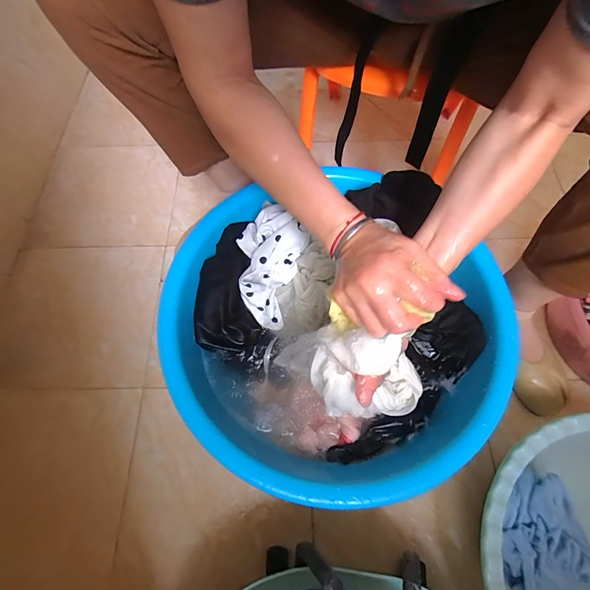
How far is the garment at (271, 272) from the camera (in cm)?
51.3
